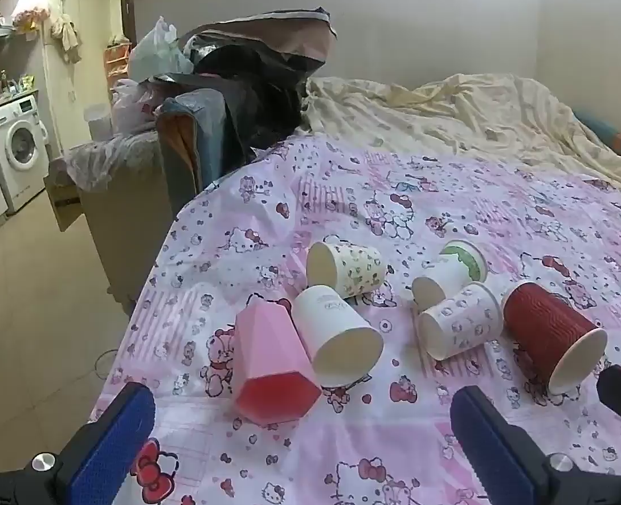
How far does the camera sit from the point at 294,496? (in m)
Maybe 0.21 m.
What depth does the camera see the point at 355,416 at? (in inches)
It's about 11 in away.
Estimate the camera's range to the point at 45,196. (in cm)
205 cm from the camera.
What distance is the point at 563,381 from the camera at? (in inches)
Somewhere near 11 in.
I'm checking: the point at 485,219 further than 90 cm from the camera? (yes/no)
No.
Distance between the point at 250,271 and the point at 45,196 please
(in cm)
I'd say 255 cm.
